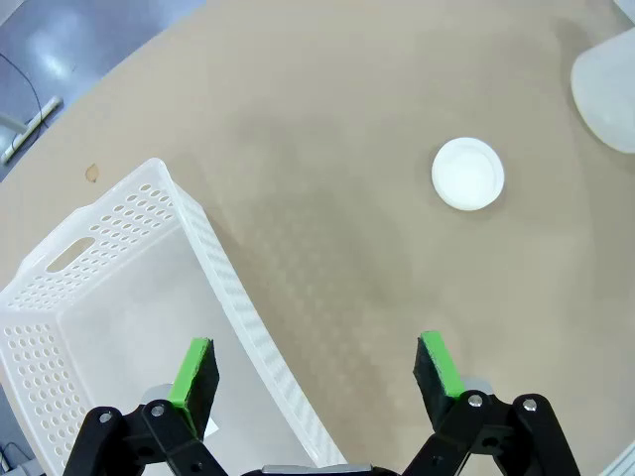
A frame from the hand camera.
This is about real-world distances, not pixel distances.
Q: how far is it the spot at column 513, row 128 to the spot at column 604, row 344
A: 196 mm.
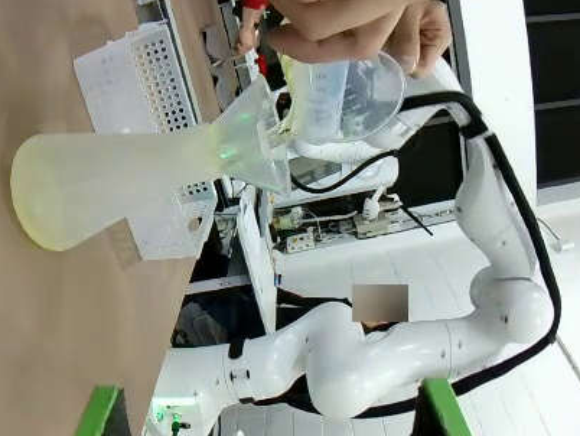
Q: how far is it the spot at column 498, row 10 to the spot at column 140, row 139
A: 4358 mm.
